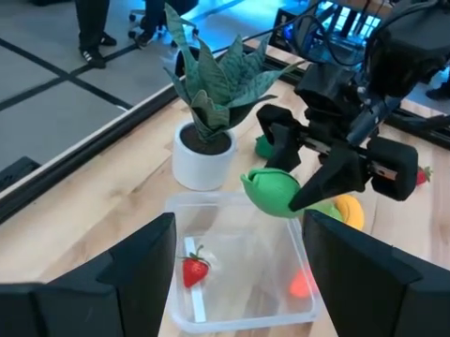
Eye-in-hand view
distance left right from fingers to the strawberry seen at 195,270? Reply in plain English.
The off-center distance of the strawberry seen at 195,270 from the gripper centerline is 1.1 inches left.
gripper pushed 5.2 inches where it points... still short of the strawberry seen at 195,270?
Yep
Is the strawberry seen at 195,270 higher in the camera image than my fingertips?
Nope.
